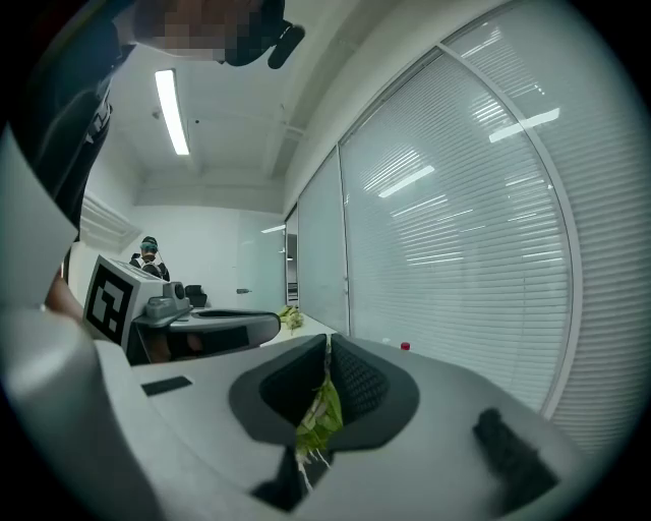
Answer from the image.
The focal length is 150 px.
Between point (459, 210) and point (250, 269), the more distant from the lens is point (250, 269).
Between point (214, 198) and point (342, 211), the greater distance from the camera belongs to point (214, 198).
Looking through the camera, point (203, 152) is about 2.02 m away.
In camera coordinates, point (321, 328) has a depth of 1.27 m.
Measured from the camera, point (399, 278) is 0.72 m away.
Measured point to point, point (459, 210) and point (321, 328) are 1.25 m apart.
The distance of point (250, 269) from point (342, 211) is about 2.14 m.
